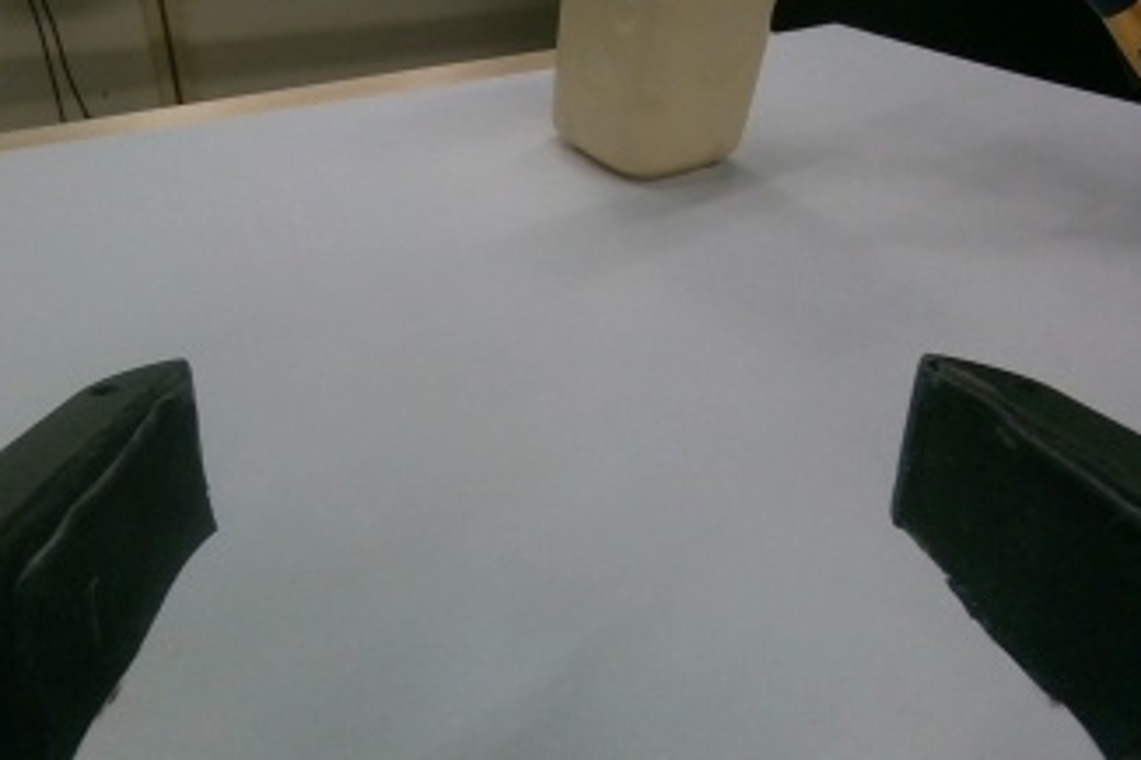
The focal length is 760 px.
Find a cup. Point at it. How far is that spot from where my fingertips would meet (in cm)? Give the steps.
Where the fingertips would meet: at (537, 390), depth: about 11.4 cm
Cup: at (666, 40), depth: about 33.2 cm
Ahead = object depth - fingertip depth = 33.2 - 11.4 = 21.8 cm
Right of the fingertips: about 7.5 cm
Down from the fingertips: about -13.9 cm
Distance = sqrt(ahead^2 + right^2 + down^2) = sqrt(21.8^2 + 7.5^2 + (-13.9)^2) = 26.9 cm
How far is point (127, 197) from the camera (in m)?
0.343
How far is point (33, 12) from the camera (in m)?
1.218
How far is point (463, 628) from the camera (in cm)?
17.4
